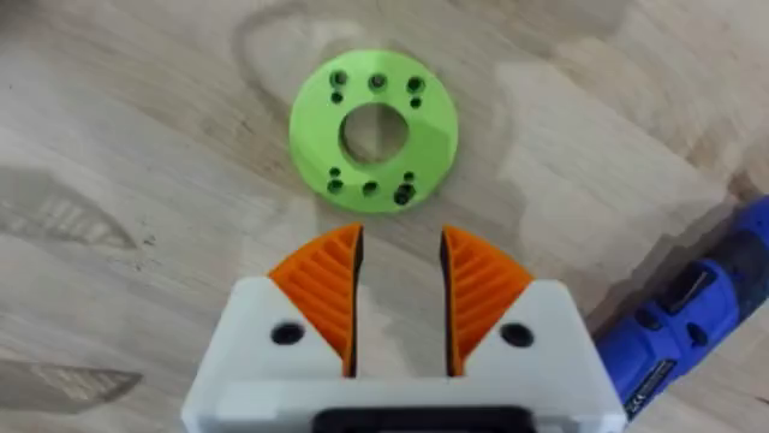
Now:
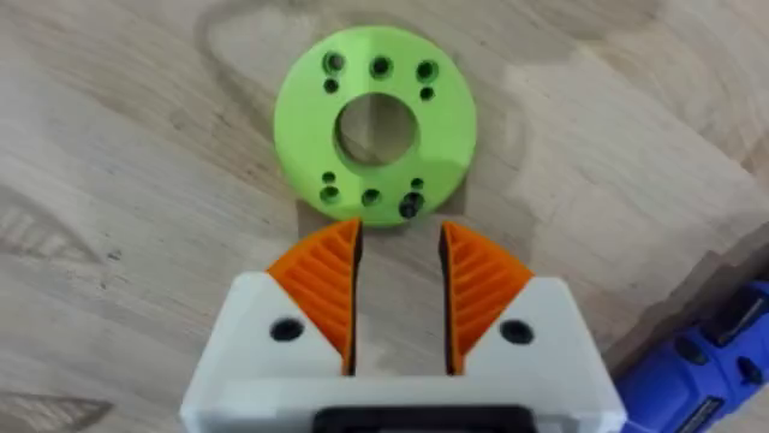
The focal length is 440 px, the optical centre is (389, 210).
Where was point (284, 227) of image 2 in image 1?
[295, 216]
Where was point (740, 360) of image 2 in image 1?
[689, 325]
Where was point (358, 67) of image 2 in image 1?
[359, 83]
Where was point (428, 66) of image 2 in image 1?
[416, 81]
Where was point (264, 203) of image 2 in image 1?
[279, 196]
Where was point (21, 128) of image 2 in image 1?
[74, 132]
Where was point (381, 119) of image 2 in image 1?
[379, 122]
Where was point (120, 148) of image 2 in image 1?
[157, 149]
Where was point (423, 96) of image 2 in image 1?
[413, 105]
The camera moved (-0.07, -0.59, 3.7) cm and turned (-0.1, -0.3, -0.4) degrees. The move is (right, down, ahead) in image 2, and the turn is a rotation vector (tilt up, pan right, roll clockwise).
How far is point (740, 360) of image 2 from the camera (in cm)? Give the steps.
In image 1: (689, 325)
Lens distortion: small
Corrected for the turn = (689, 325) rotated by (0.1, 0.3, 0.4) degrees = (691, 327)
Disparity in x = 691 - 740 = -49 px
Pixels from centre = 691 - 389 = 302 px
Depth = (focal length · move right - pixels from centre · move ahead) / disparity = (440 · (-0.07) - 302 · 3.7) / (-49) = (-30.8 - 1117.4) / (-49) = -1148.2 / (-49) = 23.4 cm
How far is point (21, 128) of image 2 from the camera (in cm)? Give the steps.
In image 1: (74, 132)
Lens distortion: small
Corrected for the turn = (74, 132) rotated by (0.1, 0.3, 0.4) degrees = (78, 129)
Disparity in x = 78 - 21 = 57 px
Pixels from centre = 78 - 389 = -311 px
Depth = (focal length · move right - pixels from centre · move ahead) / disparity = (440 · (-0.07) - (-311) · 3.7) / 57 = (-30.8 - (-1150.7)) / 57 = 1119.9 / 57 = 19.6 cm
